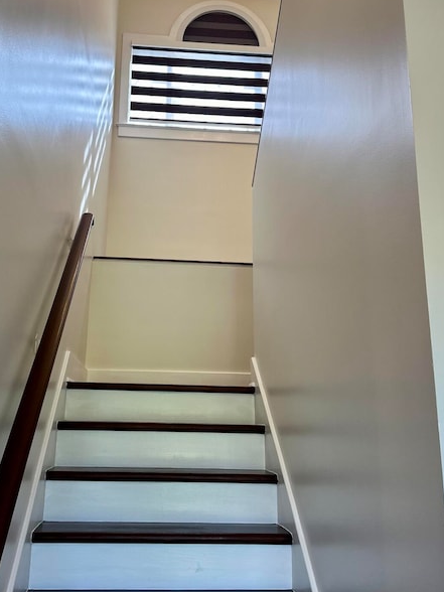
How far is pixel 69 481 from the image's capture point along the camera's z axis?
2.03 metres

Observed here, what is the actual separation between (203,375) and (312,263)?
191cm

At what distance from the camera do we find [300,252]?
2018 millimetres

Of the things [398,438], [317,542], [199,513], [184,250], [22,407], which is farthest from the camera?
[184,250]

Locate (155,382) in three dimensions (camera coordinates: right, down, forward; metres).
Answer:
(-0.42, 0.54, 3.56)

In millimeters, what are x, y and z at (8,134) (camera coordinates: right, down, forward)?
(-545, -412, 1384)

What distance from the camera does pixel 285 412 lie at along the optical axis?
2179mm

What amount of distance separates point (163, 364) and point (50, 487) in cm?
162

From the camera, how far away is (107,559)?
182 centimetres

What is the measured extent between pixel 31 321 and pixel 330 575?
1169 mm

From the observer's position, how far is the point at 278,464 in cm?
219

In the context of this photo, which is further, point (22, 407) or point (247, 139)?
point (247, 139)

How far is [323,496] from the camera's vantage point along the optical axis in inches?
65.4

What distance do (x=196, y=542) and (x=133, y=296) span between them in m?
2.06

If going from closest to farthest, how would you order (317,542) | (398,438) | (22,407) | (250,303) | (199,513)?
(398,438) < (22,407) < (317,542) < (199,513) < (250,303)

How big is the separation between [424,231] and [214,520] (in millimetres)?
1446

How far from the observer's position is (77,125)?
2.57 meters

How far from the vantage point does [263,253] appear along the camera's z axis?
2790mm

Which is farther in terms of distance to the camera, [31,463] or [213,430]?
[213,430]

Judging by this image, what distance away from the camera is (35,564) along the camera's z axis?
1.79 m

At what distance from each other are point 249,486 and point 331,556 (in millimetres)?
613

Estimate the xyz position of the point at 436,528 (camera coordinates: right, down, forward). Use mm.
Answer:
(364, 395, 1008)

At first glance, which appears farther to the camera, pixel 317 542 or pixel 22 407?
pixel 317 542
